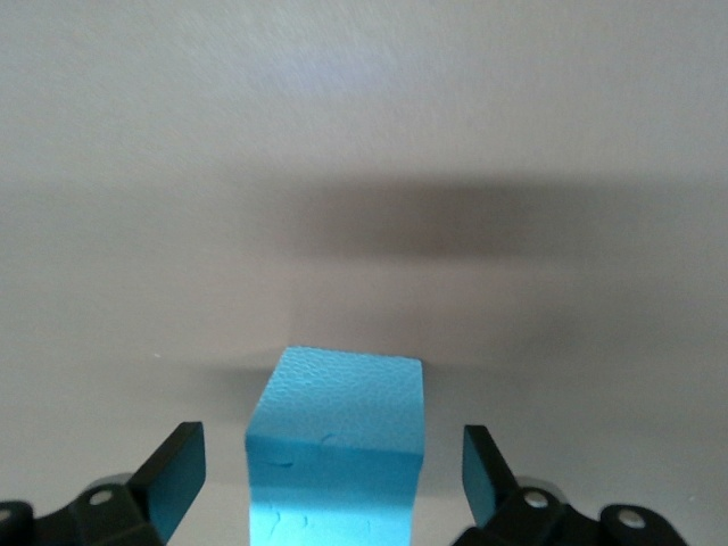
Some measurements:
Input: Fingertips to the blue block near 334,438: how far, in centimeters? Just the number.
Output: 1.9
